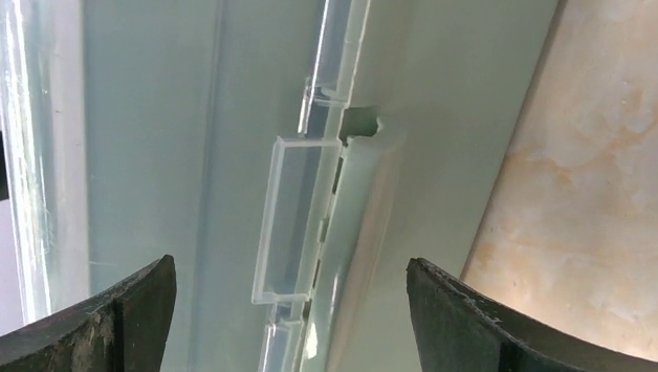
between the spot at pixel x=315, y=36 and the spot at pixel x=264, y=333 which is further from camera
Answer: the spot at pixel x=264, y=333
Please report the distance between the lens and the side latch at x=293, y=217.
Answer: roughly 0.17 meters
What's the spatial distance between the spot at pixel x=290, y=88 and the side latch at x=293, y=217?
Answer: roughly 0.05 meters
Estimate depth: the spot at pixel x=639, y=259.
Answer: roughly 0.18 meters
Checking: how far is the spot at pixel x=424, y=244 from my camera right now?
Answer: roughly 0.22 meters
what depth is the spot at pixel x=71, y=209 at
Answer: roughly 0.17 meters
